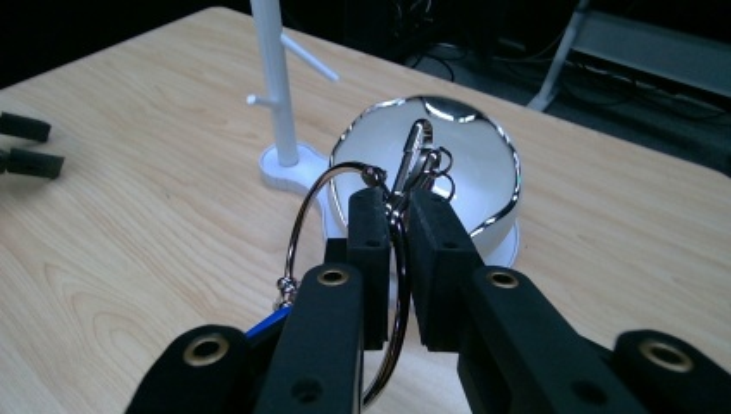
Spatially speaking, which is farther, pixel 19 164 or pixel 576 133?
pixel 576 133

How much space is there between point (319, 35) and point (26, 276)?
152.8cm

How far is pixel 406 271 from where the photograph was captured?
94 millimetres

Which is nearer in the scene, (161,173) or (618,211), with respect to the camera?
(618,211)

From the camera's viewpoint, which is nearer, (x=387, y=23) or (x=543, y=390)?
(x=543, y=390)

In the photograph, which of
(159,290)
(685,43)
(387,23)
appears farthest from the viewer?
(387,23)

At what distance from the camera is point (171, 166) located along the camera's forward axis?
1.282 feet

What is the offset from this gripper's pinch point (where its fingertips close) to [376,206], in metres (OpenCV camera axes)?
(-0.006, -0.007, -0.014)

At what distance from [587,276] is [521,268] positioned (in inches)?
2.07

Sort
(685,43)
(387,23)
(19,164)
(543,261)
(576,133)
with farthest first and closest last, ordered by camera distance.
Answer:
1. (387,23)
2. (685,43)
3. (576,133)
4. (19,164)
5. (543,261)

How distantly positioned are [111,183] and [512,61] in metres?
1.859

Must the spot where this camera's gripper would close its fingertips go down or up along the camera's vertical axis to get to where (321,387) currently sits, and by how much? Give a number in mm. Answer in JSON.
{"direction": "down", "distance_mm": 17}

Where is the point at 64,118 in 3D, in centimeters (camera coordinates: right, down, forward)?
(-36.4, -10.7, 45.0)

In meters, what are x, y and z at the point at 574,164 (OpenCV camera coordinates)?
(0.222, -0.044, 0.394)

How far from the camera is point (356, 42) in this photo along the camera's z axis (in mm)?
1612

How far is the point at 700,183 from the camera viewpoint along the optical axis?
0.376 meters

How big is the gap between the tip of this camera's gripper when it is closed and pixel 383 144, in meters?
0.199

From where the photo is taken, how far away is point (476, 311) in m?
0.068

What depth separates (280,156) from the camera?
14.33 inches

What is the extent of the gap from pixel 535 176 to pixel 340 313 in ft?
1.206

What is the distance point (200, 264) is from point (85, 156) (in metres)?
0.218

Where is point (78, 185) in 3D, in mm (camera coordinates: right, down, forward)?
(-288, -21, 374)

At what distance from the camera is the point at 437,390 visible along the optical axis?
24.5 cm

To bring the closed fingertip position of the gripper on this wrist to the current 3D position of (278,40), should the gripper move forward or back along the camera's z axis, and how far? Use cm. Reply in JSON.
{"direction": "forward", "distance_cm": 17.1}

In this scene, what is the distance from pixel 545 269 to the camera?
12.10 inches

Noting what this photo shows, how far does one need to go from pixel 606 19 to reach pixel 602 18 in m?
0.013

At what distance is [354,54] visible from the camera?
1.820ft
